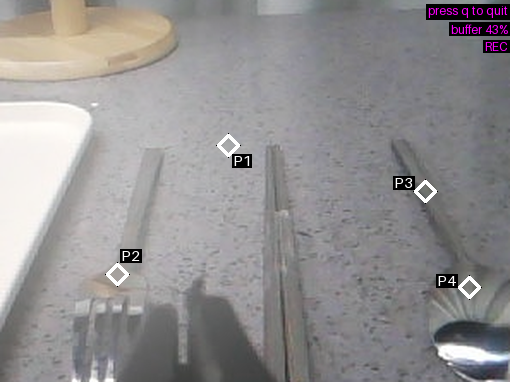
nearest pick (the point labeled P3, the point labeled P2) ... point labeled P2
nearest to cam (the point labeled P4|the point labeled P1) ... point labeled P4
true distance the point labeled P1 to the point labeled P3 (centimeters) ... 10.4
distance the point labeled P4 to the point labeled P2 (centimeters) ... 12.3
